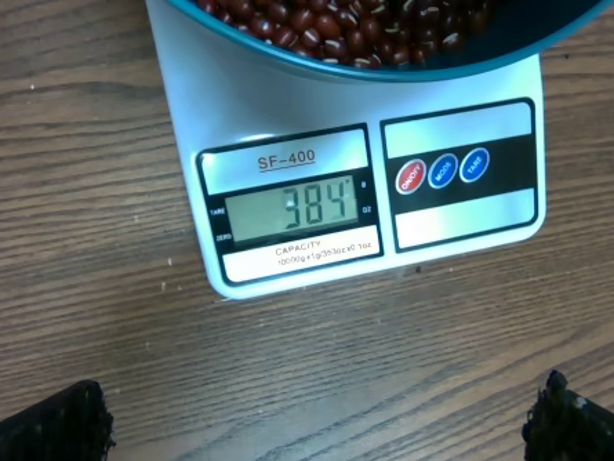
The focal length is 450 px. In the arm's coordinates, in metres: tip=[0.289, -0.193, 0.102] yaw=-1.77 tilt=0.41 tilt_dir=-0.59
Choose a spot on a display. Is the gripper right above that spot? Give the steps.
Display: at (313, 206)
Going straight down, the gripper lands at: (287, 303)
Gap right in the image ≈ 0.010 m
Gap up in the image ≈ 0.044 m
Image right, in the arm's axes = (cos(yaw), sin(yaw)) = (cos(-1.77), sin(-1.77)) = (-0.198, -0.980)
Image up, in the arm's axes = (-sin(yaw), cos(yaw)) = (0.980, -0.198)
Move = gap right × image right + gap up × image up = 0.010 × (-0.198, -0.980) + 0.044 × (0.980, -0.198) = (0.041, -0.019) m
Goal = tip + move = (0.289, -0.193) + (0.041, -0.019) = (0.330, -0.212) m
Distance to move = √(0.041² + (-0.019)²) = 0.045 m
Lined up (within 0.02 m)? 0.045 ≥ 0.02, so no
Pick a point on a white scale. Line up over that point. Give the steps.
White scale: at (359, 178)
Going straight down, the gripper lands at: (287, 303)
Gap right in the image ≈ 0.028 m
Gap up in the image ≈ 0.056 m
Image right, in the arm's axes = (cos(yaw), sin(yaw)) = (cos(-1.77), sin(-1.77)) = (-0.198, -0.980)
Image up, in the arm's axes = (-sin(yaw), cos(yaw)) = (0.980, -0.198)
Move = gap right × image right + gap up × image up = 0.028 × (-0.198, -0.980) + 0.056 × (0.980, -0.198) = (0.049, -0.039) m
Goal = tip + move = (0.289, -0.193) + (0.049, -0.039) = (0.338, -0.232) m
Distance to move = √(0.049² + (-0.039)²) = 0.063 m
Lined up before moving (within 0.02 m)? 0.063 ≥ 0.02, so no
